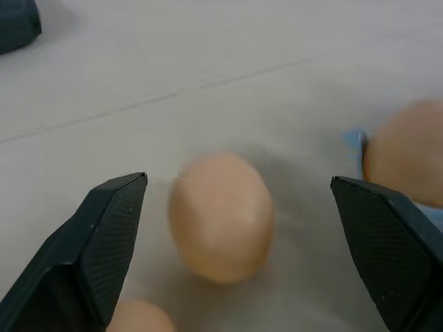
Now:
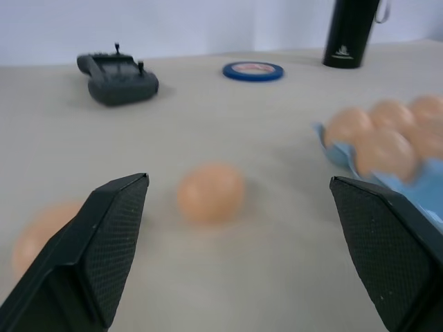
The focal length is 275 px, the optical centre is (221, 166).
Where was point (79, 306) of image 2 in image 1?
on the gripper
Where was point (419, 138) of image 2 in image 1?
out of view
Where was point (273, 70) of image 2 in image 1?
out of view
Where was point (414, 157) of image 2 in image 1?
out of view
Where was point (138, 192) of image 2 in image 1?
on the gripper
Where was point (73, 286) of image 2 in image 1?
on the gripper
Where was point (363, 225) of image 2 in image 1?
on the gripper
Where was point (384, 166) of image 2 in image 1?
out of view
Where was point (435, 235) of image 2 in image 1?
on the gripper
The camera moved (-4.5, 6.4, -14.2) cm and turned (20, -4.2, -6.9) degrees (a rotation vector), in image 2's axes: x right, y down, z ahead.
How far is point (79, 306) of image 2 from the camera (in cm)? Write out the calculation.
In image 1: it moves with the camera, so can't triangulate
Depth by eye ~ 6.0 cm
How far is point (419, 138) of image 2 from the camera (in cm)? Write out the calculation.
In image 1: out of view, so can't triangulate
Depth by eye ~ 20.1 cm
